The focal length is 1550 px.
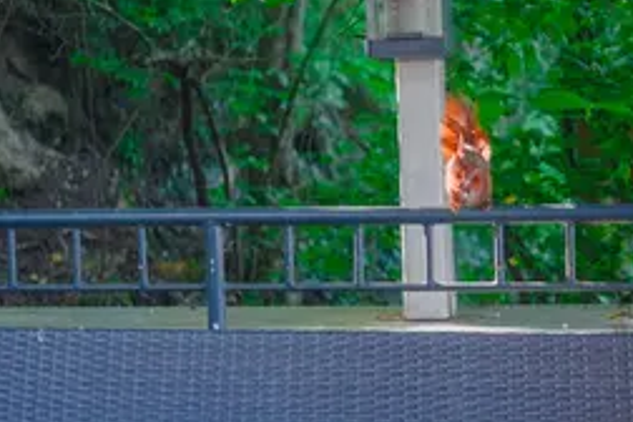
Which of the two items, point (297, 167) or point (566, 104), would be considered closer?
point (566, 104)

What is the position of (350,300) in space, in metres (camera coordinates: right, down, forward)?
(0.16, 0.41, 7.10)

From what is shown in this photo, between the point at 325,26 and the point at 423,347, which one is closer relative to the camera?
the point at 423,347

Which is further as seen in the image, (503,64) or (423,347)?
(503,64)

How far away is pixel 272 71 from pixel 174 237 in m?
1.02

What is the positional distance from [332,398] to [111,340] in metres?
0.26

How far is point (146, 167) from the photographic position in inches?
267

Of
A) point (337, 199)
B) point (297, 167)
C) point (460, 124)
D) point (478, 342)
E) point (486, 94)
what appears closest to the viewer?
point (478, 342)

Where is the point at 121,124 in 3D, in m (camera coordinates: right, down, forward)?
(-0.83, -0.37, 6.74)

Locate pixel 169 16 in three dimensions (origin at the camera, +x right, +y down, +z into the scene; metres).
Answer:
(-0.58, -0.77, 6.21)

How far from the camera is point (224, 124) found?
6791 millimetres

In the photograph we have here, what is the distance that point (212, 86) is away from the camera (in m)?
6.54

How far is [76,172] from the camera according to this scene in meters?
6.61

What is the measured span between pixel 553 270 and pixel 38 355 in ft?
10.3

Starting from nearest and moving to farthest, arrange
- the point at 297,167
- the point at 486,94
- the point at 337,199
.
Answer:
1. the point at 486,94
2. the point at 337,199
3. the point at 297,167

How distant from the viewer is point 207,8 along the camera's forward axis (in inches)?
244

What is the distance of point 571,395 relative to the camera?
1.61 meters

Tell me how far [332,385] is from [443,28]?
50.4 inches

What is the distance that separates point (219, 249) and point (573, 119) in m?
1.71

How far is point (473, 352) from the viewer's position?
164cm

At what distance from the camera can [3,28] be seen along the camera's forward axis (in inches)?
254

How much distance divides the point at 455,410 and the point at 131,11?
15.9 ft

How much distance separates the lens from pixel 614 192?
4.07 metres
